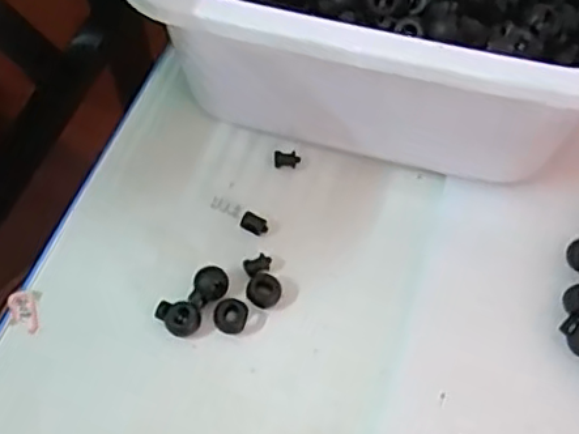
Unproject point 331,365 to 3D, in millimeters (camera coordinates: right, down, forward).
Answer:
(21, 75, 377)

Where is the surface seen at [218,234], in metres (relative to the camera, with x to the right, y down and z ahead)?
(-0.038, 0.010, 0.406)

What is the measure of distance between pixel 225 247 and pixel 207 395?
0.256 ft

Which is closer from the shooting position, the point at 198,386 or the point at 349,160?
the point at 198,386

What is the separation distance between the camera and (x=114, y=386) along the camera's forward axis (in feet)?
1.220

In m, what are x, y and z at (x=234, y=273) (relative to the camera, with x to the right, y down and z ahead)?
(-0.029, 0.030, 0.393)

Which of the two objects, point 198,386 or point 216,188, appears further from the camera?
point 216,188

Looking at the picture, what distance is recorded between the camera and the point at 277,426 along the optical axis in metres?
0.366

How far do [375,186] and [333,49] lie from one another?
0.347 feet

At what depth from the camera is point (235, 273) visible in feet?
1.289

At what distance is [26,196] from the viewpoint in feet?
1.927

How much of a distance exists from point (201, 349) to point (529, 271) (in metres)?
0.174

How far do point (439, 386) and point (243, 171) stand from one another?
0.159m

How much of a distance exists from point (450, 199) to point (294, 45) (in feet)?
0.434

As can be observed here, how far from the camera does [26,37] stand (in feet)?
1.867

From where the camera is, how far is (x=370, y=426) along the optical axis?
0.361 metres

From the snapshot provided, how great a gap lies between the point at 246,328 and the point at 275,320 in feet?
0.050

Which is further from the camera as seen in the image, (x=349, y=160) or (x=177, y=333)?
(x=349, y=160)

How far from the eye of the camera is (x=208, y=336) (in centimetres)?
38.3

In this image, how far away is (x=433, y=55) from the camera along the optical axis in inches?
13.06

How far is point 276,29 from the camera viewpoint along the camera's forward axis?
0.333 meters
